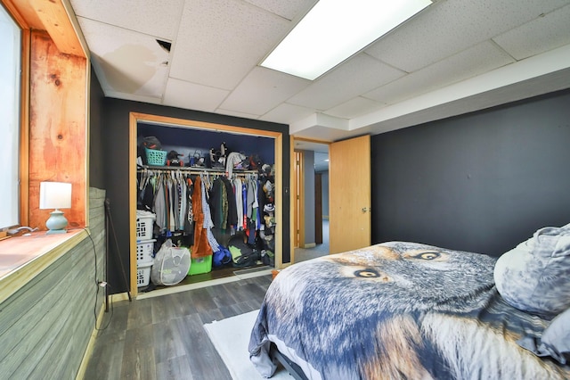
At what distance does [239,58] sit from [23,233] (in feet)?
5.97

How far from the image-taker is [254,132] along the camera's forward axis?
11.6ft

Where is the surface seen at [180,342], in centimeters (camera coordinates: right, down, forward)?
(-84, 121, 191)

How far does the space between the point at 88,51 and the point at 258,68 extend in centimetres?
125

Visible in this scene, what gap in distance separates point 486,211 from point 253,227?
3.06m

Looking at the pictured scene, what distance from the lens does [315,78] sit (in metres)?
2.21

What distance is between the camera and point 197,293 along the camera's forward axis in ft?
9.39

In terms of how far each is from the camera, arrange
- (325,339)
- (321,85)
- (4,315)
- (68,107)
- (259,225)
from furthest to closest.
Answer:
(259,225) > (321,85) > (68,107) > (325,339) > (4,315)

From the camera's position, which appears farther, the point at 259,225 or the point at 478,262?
the point at 259,225

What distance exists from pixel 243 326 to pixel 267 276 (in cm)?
129

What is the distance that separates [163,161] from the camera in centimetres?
330

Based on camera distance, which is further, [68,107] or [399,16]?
[68,107]

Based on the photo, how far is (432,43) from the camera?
170 cm

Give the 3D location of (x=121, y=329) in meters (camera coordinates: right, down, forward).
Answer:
(-1.42, 1.21, 2.08)

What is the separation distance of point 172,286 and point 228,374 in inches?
70.3

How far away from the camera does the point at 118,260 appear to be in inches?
105

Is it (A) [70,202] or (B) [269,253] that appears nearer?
(A) [70,202]

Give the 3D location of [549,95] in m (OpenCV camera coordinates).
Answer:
(2.40, -0.85, 2.17)

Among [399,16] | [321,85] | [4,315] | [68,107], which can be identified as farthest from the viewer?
[321,85]

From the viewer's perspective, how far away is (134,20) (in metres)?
1.46

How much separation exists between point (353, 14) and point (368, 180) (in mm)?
2397

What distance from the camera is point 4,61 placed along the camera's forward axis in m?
1.38

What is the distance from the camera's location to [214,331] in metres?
2.06
